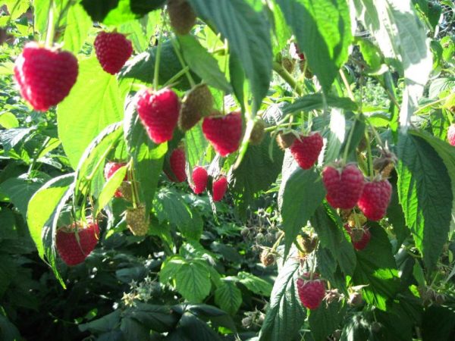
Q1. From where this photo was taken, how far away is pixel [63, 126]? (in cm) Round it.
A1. 41 centimeters.

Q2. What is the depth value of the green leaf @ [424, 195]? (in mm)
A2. 463 millimeters.

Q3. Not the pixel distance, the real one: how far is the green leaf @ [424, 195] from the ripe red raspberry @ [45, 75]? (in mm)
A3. 225 millimeters.

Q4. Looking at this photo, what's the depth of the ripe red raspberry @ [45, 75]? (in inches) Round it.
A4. 13 inches.

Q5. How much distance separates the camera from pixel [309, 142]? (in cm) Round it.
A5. 44 centimeters.

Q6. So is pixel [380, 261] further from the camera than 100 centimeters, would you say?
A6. No.

